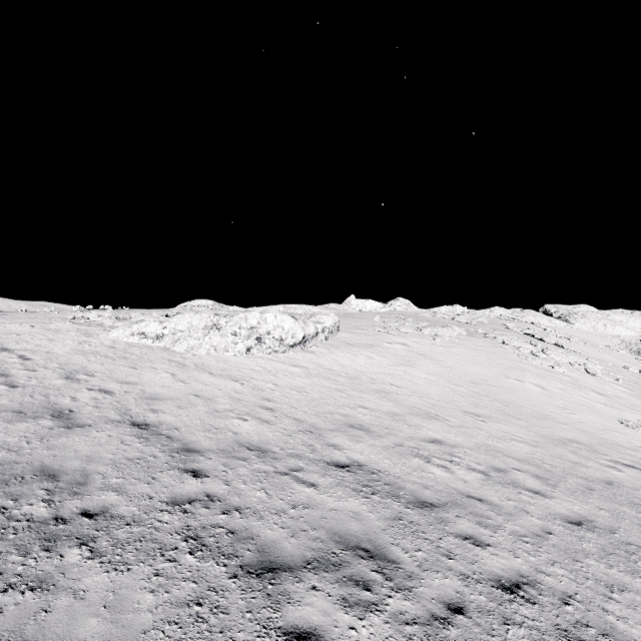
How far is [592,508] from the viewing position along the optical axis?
28.7 ft

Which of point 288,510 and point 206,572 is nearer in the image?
point 206,572

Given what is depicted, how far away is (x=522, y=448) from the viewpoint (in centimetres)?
1209

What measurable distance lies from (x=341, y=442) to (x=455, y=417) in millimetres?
6626

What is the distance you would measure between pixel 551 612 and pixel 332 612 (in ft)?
11.7

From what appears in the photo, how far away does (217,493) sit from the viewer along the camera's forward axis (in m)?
6.40

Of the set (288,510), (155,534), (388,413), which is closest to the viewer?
(155,534)

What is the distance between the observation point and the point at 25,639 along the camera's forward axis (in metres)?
3.27

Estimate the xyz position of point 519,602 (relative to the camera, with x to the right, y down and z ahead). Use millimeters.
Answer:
(3104, 4402, 5004)

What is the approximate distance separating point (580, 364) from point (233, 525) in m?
30.8

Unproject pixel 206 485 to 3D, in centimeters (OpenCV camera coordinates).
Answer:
(-234, 340, 661)

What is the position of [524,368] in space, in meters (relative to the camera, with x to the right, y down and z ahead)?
(14.89, 3.48, 23.42)

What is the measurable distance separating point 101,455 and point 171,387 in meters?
5.60

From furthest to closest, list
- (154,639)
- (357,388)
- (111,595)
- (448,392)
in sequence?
1. (448,392)
2. (357,388)
3. (111,595)
4. (154,639)

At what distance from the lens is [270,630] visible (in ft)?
12.5

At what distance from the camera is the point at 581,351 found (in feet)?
117

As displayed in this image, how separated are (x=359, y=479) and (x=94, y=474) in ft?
18.9

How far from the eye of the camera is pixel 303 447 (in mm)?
9219

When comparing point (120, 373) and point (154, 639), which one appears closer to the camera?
point (154, 639)

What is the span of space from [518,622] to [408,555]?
5.41 ft

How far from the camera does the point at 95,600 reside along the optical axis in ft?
12.5

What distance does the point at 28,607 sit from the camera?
360 cm

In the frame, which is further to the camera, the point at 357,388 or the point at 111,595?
the point at 357,388
